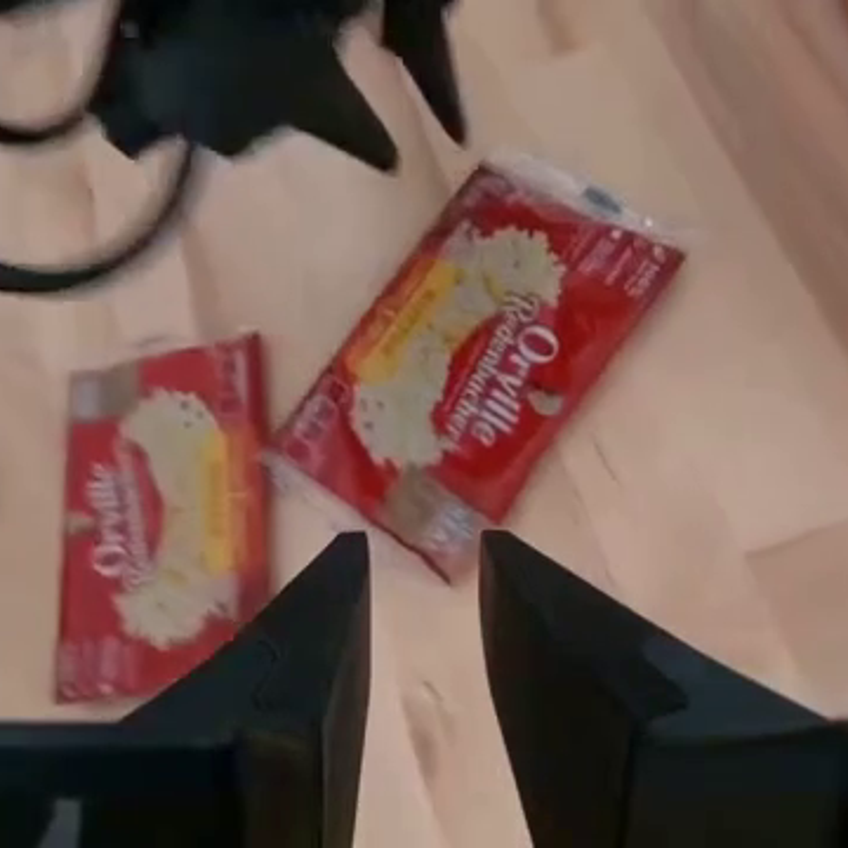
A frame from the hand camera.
the popcorn bag at pixel (441, 401) side relative to gripper (left/right):
Right
the popcorn bag at pixel (441, 401) depth from viewpoint:
31.4 cm
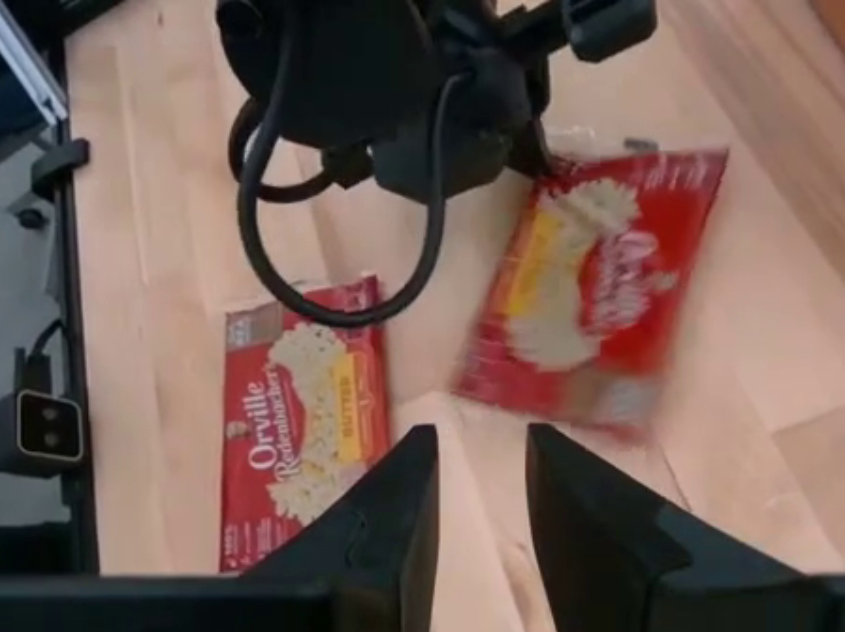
the popcorn bag at pixel (567, 356) side relative to gripper (left/right):
Right
the popcorn bag at pixel (567, 356) depth from viewpoint:
30.8 cm
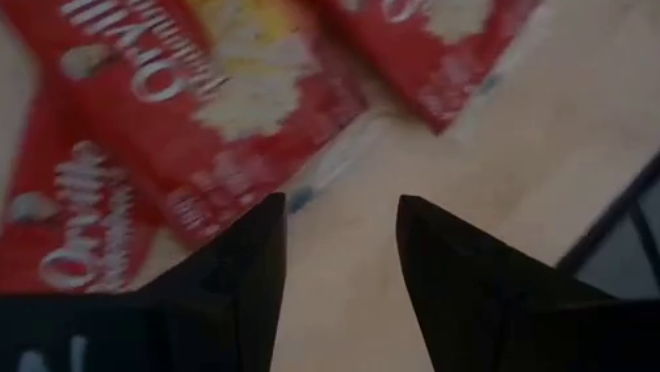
the popcorn bag at pixel (186, 57) side relative to gripper (left/right):
Left
the popcorn bag at pixel (186, 57) depth from viewpoint:
15.8 cm
